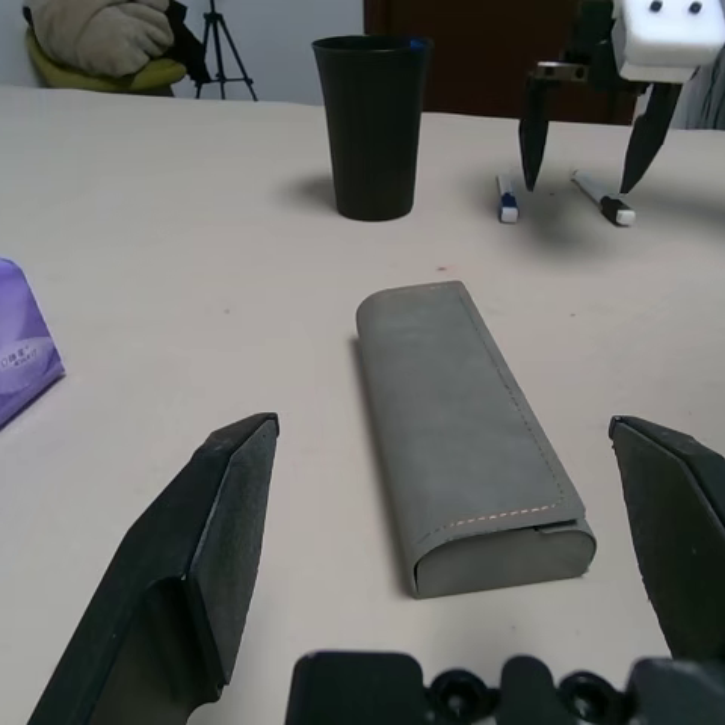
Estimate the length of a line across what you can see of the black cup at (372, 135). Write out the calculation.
Actual span ≈ 13.1 cm
Edges: (372, 37), (372, 219)
Span in the image = 219 − 37 = 182 px
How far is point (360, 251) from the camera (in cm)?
39.5
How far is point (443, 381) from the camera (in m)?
0.230
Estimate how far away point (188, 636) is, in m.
0.079
